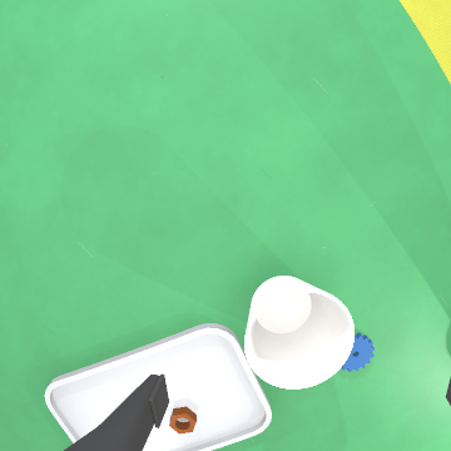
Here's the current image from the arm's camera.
claw tip to the cup seen at (297, 333) distance ... 24.3 cm
the tray seen at (193, 383) lateral position vs fingertips ... 10.1 cm to the left
Image vertical correction to aim the gripper at the nut seen at (183, 426) ... down
the gear seen at (360, 355) lateral displacement from the fingertips ... 7.1 cm to the right
remaining stroke from the fingertips to the gear seen at (360, 355) ... 23.4 cm
lateral correction for the nut seen at (183, 426) ... left
lens-to-tray seen at (193, 383) distance ... 36.6 cm
